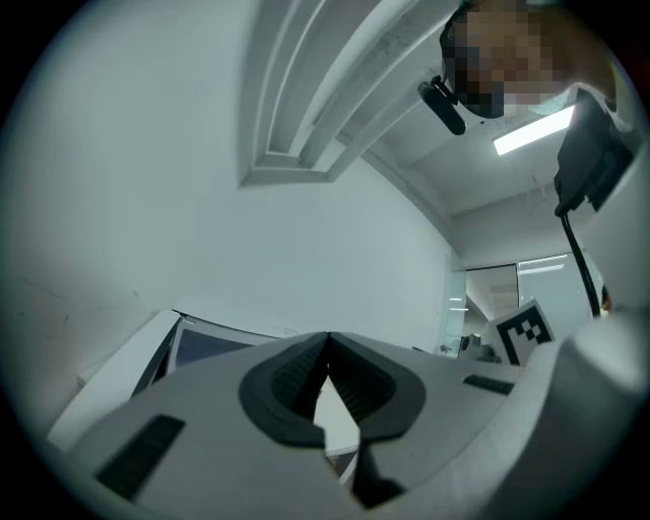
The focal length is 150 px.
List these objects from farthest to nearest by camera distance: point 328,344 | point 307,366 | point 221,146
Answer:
1. point 221,146
2. point 328,344
3. point 307,366

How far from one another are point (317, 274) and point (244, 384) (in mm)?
918

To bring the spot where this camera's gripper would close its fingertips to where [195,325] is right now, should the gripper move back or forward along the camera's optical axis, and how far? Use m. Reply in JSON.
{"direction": "forward", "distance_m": 0.117}

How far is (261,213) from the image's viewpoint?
0.882 m

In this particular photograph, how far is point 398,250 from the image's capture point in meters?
1.420

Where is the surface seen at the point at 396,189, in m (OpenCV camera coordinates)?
(0.852, -0.845, 1.670)

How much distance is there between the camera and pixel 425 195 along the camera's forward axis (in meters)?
2.288

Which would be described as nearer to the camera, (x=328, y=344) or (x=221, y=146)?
(x=328, y=344)

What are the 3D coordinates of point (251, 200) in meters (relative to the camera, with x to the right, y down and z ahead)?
(-0.465, -0.365, 0.867)

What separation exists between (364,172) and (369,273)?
106.7 cm

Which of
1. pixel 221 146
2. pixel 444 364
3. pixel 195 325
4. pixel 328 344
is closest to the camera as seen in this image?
pixel 444 364

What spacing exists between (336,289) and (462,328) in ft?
8.014

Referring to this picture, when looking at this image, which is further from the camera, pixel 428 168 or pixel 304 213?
pixel 428 168

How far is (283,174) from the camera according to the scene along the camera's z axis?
1014 mm

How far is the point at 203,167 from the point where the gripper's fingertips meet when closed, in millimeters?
662

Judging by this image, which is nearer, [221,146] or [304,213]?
[221,146]

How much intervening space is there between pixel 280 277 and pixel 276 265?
0.074 m

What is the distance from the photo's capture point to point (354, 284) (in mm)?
1079

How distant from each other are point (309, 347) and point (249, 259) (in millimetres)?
820

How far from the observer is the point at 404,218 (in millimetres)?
1610

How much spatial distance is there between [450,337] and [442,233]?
5.585 feet

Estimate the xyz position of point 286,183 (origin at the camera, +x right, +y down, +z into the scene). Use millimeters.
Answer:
(-279, -541, 1010)

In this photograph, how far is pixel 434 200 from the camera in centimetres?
243.2

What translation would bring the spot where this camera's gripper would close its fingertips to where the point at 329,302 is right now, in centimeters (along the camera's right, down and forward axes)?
(1.4, 22.4, 84.9)

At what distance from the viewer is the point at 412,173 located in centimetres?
229.7

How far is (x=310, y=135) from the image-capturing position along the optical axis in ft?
2.830

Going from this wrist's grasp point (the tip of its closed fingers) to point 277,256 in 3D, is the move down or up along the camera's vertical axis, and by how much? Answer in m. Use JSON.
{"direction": "up", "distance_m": 0.068}
